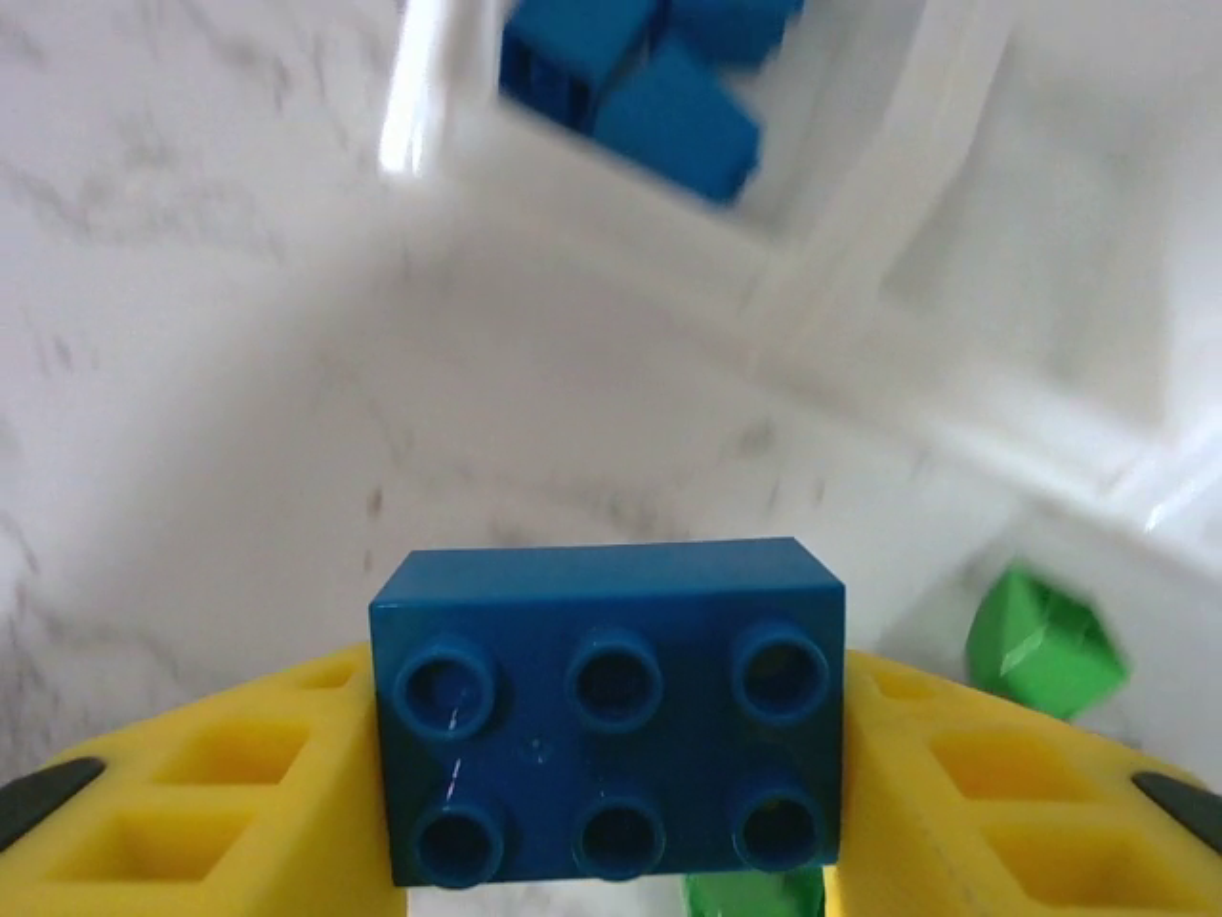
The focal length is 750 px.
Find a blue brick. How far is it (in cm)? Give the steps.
Pixel: (600, 711)
Opposite edges: (379, 720), (841, 704)
Span in the image = sqrt((841 - 379)**2 + (720 - 704)**2) = 462 px
True span ~ 4.8 cm
Depth = focal length * true span / span in the image = 750 * 4.8 / 462 = 7.8 cm
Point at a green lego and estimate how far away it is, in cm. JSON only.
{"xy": [1041, 650], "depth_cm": 21.3}
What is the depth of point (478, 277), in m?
0.227
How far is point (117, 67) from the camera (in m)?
0.216
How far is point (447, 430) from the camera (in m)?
0.219
